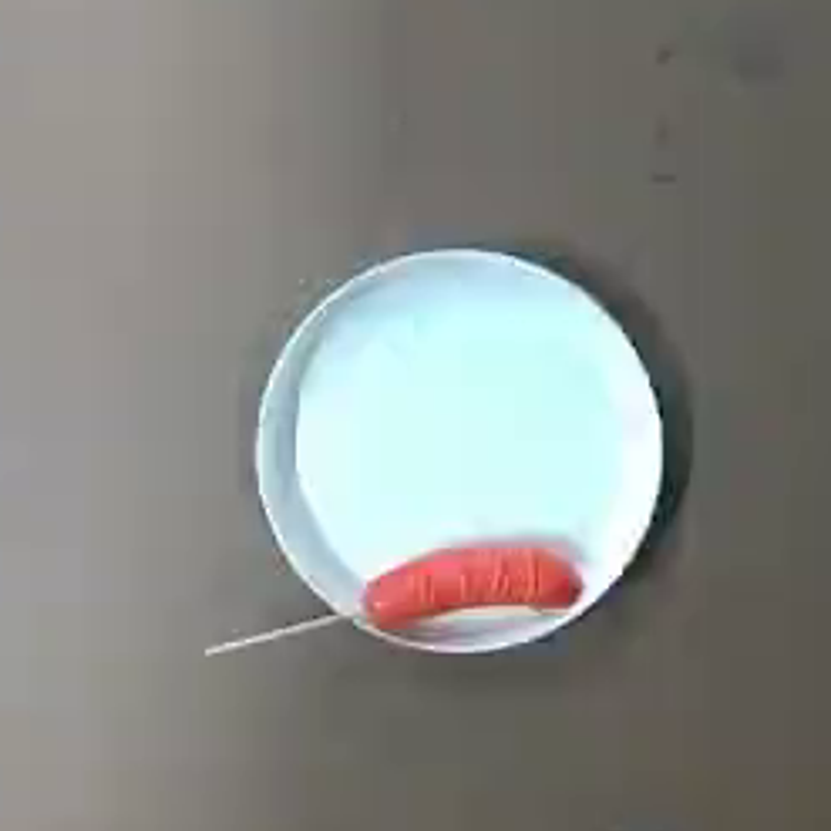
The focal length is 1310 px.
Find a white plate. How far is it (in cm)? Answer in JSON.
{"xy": [459, 402], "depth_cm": 60.8}
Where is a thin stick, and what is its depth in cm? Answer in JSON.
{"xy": [311, 624], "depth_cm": 62.2}
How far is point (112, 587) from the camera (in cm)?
63.2
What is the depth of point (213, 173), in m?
0.62
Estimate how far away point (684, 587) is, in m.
0.60
